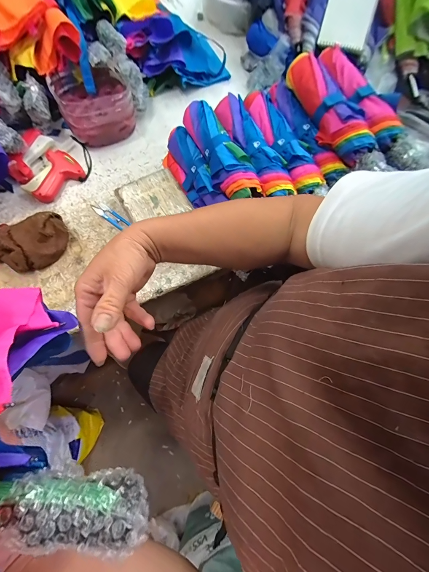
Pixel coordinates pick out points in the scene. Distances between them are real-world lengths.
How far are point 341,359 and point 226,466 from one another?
0.134 m

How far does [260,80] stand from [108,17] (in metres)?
0.404

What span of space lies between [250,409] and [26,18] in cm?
80.7

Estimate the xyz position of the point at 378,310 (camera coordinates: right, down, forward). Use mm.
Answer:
(111, 16, 171)

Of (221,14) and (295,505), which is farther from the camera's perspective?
(221,14)

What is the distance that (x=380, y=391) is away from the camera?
0.517 ft

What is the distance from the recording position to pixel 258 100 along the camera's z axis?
18.74 inches

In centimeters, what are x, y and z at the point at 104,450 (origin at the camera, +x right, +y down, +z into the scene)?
(-47.2, 70.8, 108.2)

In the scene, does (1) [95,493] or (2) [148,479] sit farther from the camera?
(2) [148,479]

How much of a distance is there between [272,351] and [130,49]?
0.790 metres

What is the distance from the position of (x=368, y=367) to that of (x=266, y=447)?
0.096 meters

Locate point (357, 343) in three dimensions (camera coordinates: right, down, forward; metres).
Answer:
(0.099, 0.040, 0.173)

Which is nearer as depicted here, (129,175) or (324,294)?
(324,294)

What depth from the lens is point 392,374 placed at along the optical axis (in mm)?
155

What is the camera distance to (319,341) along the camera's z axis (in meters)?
0.190

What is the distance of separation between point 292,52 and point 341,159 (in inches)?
17.21

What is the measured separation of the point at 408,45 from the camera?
603 millimetres

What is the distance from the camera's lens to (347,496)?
0.467 feet

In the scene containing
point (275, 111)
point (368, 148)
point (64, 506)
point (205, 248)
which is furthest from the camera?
point (275, 111)

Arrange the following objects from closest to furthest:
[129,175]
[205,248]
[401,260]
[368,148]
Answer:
[401,260] < [205,248] < [368,148] < [129,175]

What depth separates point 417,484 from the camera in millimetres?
138

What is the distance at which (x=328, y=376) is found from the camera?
18.0 centimetres

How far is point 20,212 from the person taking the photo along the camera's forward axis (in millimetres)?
536
